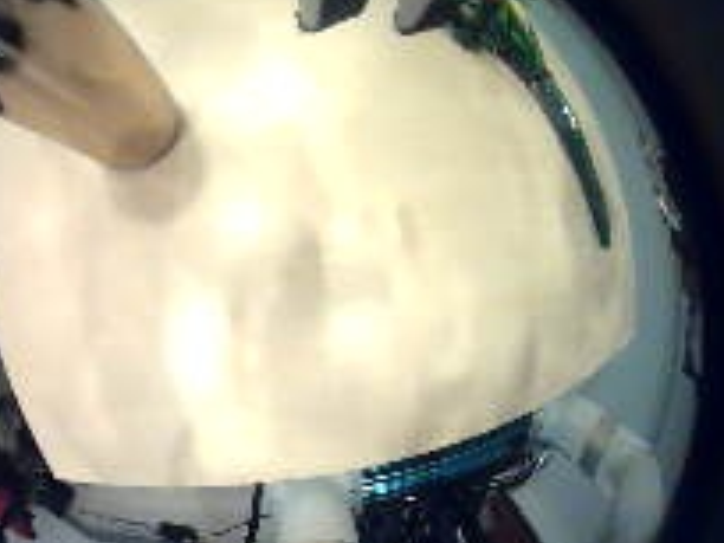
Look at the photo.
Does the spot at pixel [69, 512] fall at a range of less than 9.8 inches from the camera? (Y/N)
N

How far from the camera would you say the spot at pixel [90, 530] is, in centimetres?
53.0 centimetres

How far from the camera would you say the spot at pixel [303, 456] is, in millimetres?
275 millimetres

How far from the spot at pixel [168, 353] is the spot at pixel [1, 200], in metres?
0.367 metres

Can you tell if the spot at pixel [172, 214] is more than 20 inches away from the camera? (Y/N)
N

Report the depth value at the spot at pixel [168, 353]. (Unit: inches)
8.9 inches

